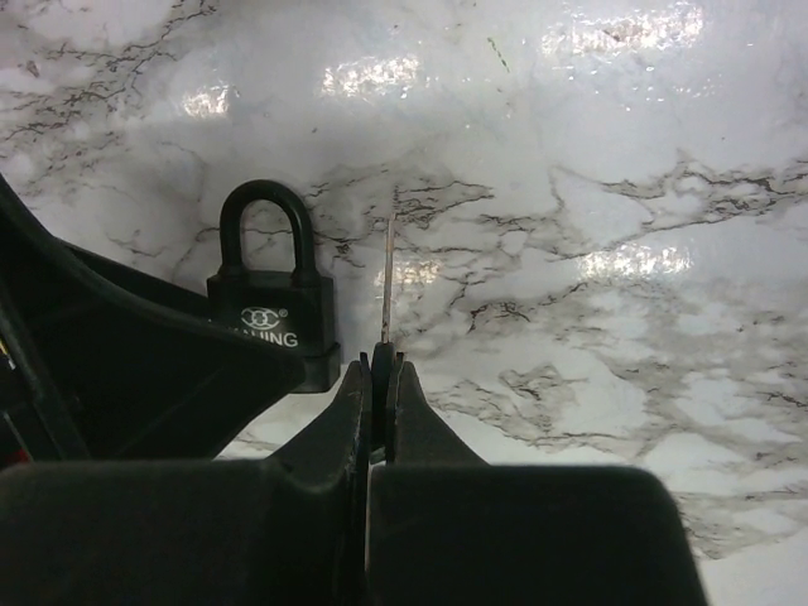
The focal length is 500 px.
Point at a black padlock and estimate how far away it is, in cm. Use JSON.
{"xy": [282, 308], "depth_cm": 20.3}
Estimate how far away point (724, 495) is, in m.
0.215
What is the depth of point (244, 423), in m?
0.171
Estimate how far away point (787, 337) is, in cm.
18.5
